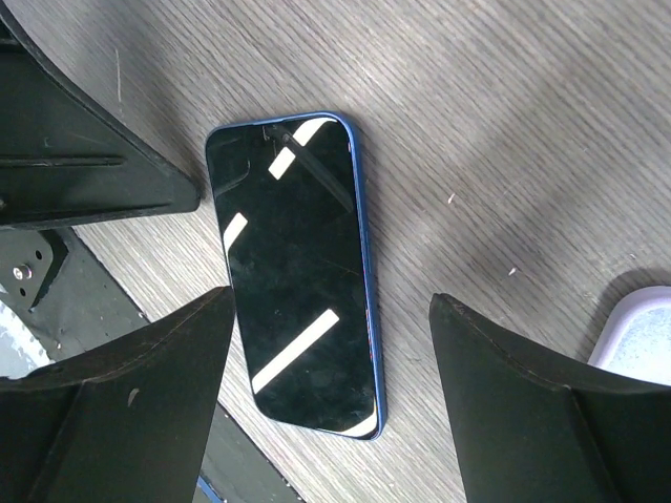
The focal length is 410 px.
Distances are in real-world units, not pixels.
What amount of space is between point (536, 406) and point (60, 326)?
30.1 centimetres

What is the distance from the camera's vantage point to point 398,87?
0.147 metres

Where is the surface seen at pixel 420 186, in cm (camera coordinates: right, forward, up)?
(3.2, 15.3, 2.4)

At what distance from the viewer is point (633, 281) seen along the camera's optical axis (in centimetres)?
13.4

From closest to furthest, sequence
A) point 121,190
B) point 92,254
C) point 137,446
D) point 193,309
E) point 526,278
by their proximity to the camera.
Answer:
point 137,446, point 193,309, point 526,278, point 121,190, point 92,254

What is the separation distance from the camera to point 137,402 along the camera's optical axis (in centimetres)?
7.9

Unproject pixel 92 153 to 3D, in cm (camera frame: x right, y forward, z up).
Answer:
(-9.4, 15.9, 3.8)

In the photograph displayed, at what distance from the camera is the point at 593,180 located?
0.426 feet

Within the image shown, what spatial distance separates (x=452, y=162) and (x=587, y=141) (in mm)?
42

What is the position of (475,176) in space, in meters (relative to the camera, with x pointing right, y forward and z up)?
(0.049, 0.145, 0.026)

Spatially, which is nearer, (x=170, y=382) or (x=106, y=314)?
(x=170, y=382)

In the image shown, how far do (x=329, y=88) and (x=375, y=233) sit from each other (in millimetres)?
59

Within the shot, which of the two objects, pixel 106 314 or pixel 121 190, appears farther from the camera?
pixel 106 314

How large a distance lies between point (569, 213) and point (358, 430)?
0.421 ft

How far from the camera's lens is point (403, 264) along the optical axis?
0.541 ft

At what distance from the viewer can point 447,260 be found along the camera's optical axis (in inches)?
6.19

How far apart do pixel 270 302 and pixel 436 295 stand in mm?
80

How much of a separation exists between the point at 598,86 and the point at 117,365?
0.148m

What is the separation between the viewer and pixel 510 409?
8.0 centimetres

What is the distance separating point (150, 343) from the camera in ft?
0.300

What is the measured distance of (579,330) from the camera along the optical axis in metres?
0.145

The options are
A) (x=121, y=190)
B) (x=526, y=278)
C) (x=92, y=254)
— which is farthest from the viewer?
(x=92, y=254)

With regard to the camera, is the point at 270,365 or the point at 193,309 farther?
the point at 270,365
